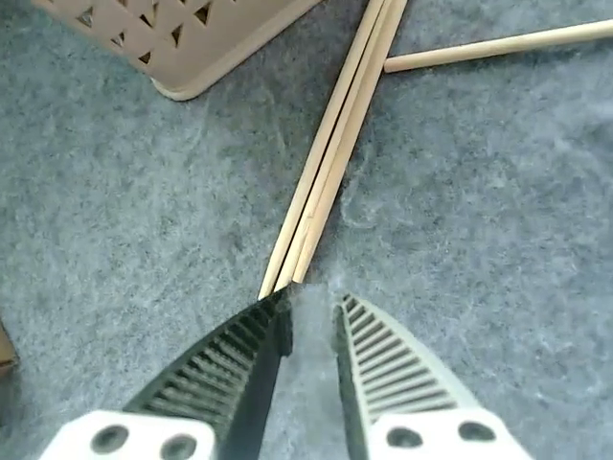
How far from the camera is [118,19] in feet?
0.509

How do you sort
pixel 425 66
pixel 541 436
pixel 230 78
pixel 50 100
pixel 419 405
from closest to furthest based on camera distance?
pixel 419 405 → pixel 541 436 → pixel 425 66 → pixel 230 78 → pixel 50 100

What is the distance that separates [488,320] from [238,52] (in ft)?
0.514

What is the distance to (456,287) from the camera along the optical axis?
16.5 cm

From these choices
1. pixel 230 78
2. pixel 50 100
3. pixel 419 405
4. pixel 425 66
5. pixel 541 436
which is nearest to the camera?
pixel 419 405

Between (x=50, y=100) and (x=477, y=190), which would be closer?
(x=477, y=190)

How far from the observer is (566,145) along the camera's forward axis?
158 millimetres

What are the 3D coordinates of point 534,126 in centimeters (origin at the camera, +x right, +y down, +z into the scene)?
(8.5, -3.8, 16.2)

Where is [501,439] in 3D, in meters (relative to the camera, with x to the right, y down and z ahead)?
(0.032, 0.035, 0.072)

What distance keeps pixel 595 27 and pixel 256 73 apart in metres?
0.135

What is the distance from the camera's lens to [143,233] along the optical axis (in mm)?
212

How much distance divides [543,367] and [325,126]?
124 millimetres

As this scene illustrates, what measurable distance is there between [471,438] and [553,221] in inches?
4.28

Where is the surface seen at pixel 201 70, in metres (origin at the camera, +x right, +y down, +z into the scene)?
(-0.048, -0.073, 0.200)

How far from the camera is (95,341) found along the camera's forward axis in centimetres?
21.5

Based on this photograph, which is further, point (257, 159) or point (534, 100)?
point (257, 159)

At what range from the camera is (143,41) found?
0.556 ft

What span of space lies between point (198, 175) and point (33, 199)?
103 millimetres

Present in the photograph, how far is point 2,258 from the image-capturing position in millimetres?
240

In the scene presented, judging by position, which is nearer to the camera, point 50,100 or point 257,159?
point 257,159

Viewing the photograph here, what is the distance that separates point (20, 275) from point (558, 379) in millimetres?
259

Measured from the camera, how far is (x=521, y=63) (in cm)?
16.6

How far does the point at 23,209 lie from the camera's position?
0.782 feet
